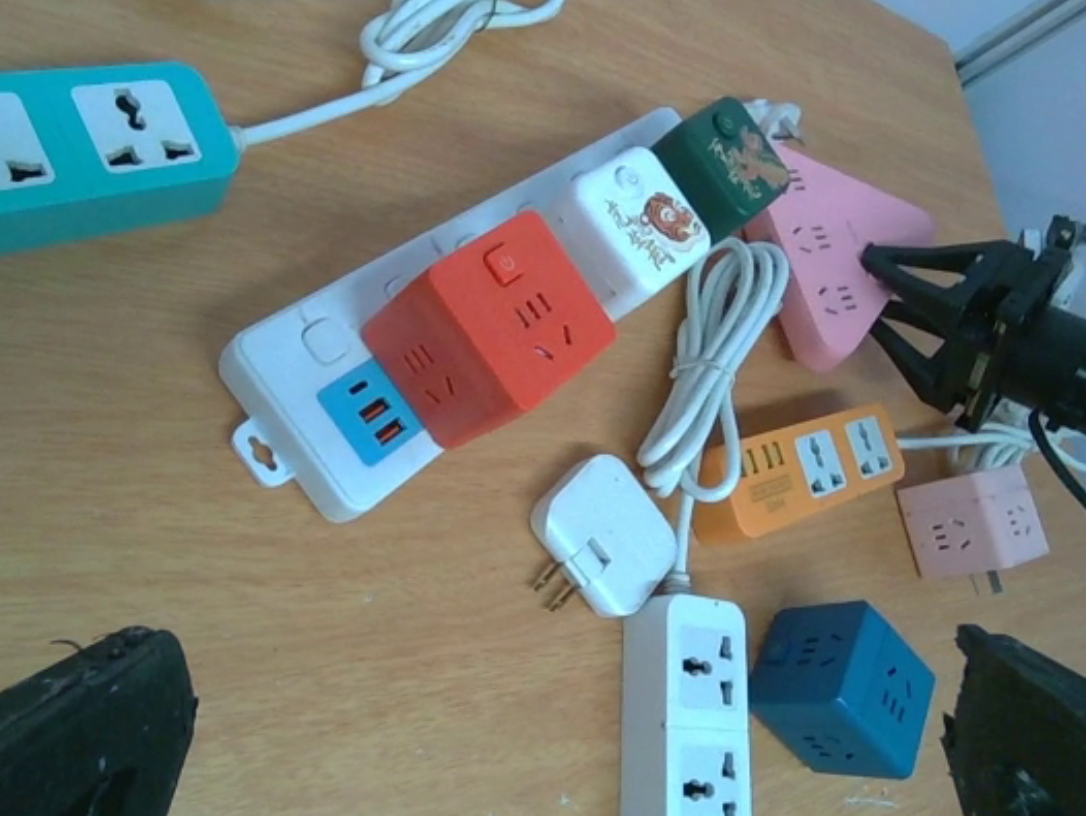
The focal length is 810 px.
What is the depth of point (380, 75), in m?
0.366
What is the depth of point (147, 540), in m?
0.275
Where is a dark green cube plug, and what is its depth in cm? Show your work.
Position in the image: (719, 158)
Edge pixels: (691, 116), (756, 214)
Size in the image = √((756 − 691)² + (214 − 116)²) = 118 px
Real size ≈ 5.5 cm
Depth = focal length × real size / size in the image = 810 × 5.5 / 118 = 37.8 cm
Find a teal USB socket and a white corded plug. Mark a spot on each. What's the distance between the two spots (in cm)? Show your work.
Teal USB socket: at (44, 158), depth ≈ 26.4 cm
White corded plug: at (603, 531), depth ≈ 36.5 cm
Difference across the image ≈ 23.6 cm
Depth difference = 36.5 − 26.4 = 10.1 cm
Distance = √(difference across the image² + depth difference²) = √(23.6² + 10.1²) = 25.7 cm
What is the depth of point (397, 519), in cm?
32.8
